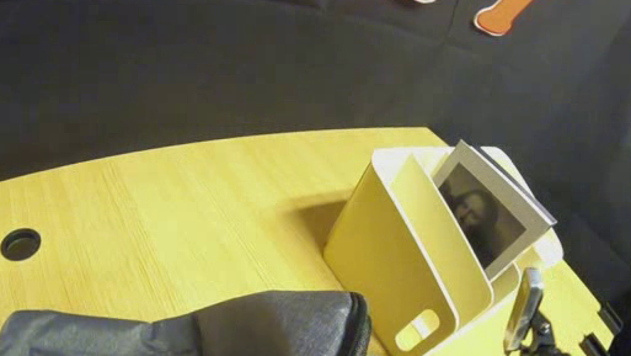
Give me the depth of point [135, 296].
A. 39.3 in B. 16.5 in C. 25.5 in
B
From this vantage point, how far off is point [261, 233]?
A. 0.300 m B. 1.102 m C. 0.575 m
C
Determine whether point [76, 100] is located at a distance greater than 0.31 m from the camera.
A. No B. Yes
B
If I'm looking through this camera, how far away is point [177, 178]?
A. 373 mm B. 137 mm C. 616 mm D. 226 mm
C
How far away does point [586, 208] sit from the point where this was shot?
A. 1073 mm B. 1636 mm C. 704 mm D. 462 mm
A
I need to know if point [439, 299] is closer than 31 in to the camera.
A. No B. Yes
B
